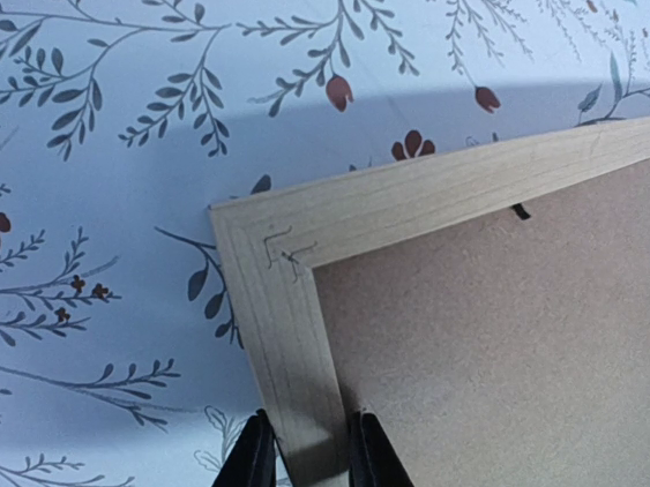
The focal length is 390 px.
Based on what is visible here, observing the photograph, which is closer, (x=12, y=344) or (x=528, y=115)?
(x=12, y=344)

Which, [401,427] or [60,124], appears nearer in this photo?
[60,124]

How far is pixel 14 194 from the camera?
8.1 cm

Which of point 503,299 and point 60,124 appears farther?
point 503,299

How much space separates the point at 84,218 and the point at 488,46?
14.4cm

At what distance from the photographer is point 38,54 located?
79mm

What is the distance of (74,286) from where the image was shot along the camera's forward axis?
0.089 m

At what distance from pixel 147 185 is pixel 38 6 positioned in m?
0.065

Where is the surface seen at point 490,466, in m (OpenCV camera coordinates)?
(0.068, 0.092, 0.135)

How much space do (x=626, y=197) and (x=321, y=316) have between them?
15.3 cm

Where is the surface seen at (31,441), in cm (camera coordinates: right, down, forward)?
(-8.9, 6.2, 8.7)

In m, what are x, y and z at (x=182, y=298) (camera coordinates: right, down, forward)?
(-0.038, 0.015, 0.099)

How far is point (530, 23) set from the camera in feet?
0.430

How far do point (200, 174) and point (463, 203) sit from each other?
0.234 feet

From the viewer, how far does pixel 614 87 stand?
0.506ft

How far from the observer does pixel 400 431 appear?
0.116 m

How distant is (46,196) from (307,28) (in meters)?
0.087

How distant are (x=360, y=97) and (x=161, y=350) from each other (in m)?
0.092

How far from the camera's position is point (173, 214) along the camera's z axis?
0.097 m

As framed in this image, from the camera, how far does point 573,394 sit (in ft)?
0.481

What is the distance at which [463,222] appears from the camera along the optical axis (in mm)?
113
